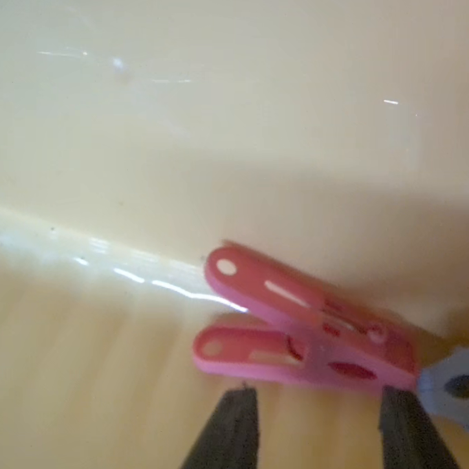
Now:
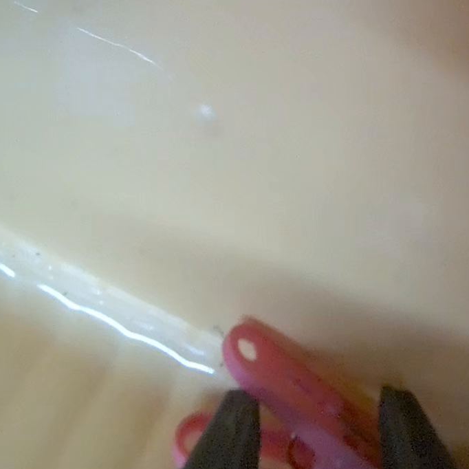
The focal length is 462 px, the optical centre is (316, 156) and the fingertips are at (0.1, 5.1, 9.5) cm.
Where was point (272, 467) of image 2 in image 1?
[275, 359]
